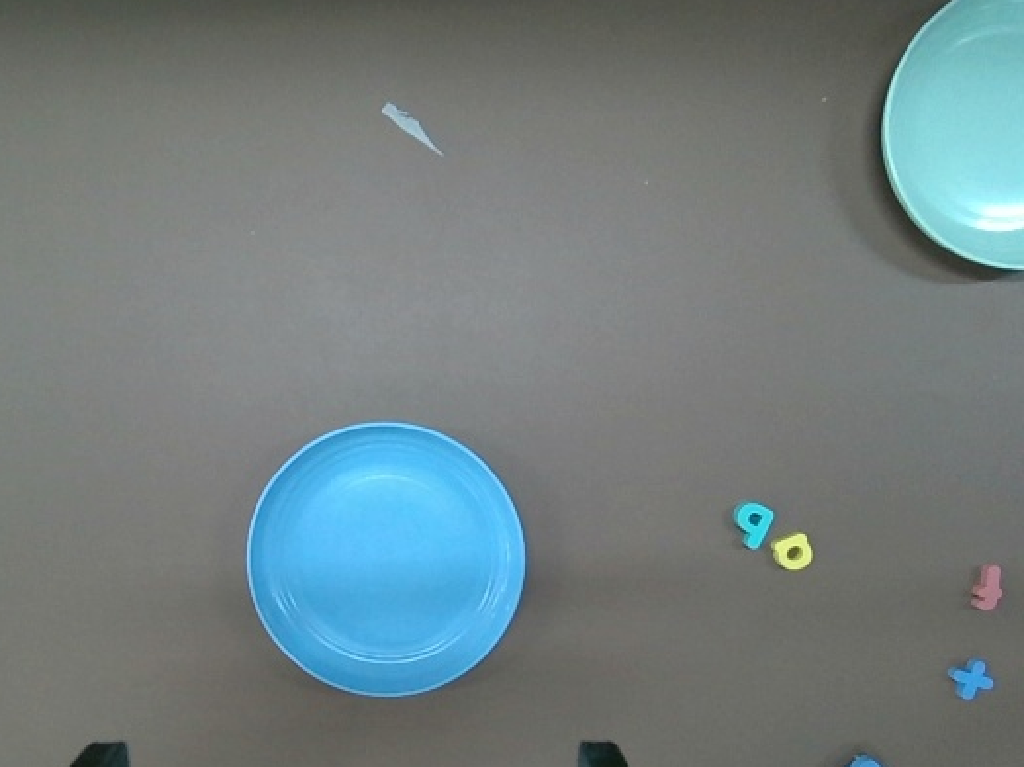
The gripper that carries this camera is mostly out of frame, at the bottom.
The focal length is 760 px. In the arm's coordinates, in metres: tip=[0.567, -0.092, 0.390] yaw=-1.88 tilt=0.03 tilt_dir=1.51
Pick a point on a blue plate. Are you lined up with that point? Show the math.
Blue plate: pixel (386, 537)
Going straight down, the gripper lands at: (405, 506)
Error right in the image ~ -0.014 m
Error up in the image ~ -0.022 m
Image right, in the arm's axes = (cos(yaw), sin(yaw)) = (cos(-1.88), sin(-1.88)) = (-0.304, -0.953)
Image up, in the arm's axes = (-sin(yaw), cos(yaw)) = (0.953, -0.304)
Move = error right * image right + error up * image up = -0.014 * (-0.304, -0.953) + (-0.022) * (0.953, -0.304) = (-0.017, 0.020) m
Target = tip + move = (0.567, -0.092) + (-0.017, 0.020) = (0.550, -0.072) m
Length of the move = sqrt((-0.017)**2 + 0.020**2) = 0.026 m
Lined up (within 0.02 m)? 0.026 >= 0.02, so no
